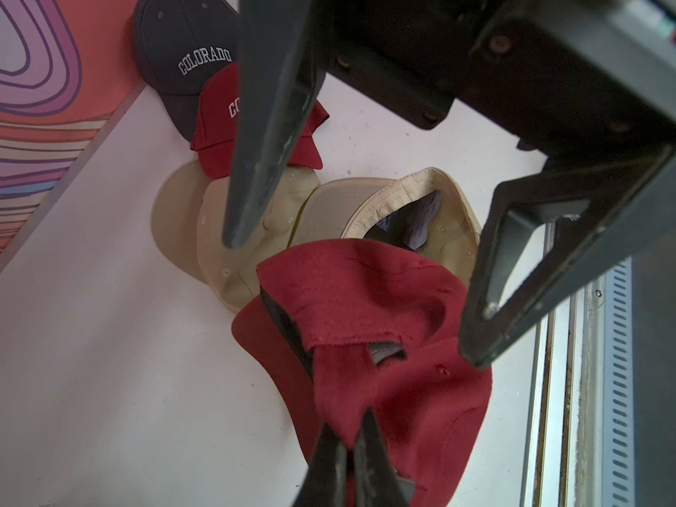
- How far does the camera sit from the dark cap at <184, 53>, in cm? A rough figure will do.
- Roughly 42cm from the viewpoint.
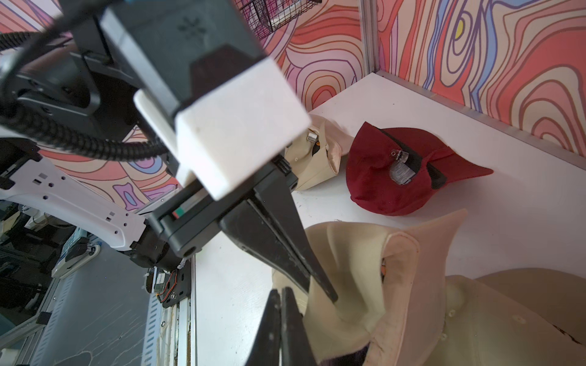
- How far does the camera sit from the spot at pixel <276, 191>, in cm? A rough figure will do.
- Roughly 13cm from the viewpoint.
